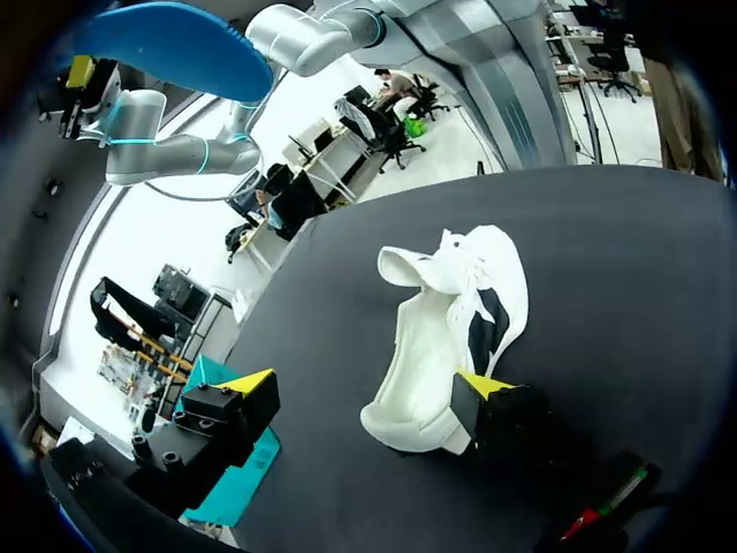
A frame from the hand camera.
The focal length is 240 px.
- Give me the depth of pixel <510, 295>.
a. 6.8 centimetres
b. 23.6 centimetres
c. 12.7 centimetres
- b. 23.6 centimetres
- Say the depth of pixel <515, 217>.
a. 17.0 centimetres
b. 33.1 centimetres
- b. 33.1 centimetres
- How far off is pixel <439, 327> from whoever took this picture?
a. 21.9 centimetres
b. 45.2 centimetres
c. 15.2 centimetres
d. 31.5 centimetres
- a. 21.9 centimetres
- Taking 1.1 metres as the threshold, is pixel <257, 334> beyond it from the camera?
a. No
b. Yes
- a. No
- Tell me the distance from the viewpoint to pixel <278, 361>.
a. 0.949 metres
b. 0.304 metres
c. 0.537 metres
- c. 0.537 metres
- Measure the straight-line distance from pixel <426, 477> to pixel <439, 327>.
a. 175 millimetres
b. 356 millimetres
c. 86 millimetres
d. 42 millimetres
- a. 175 millimetres
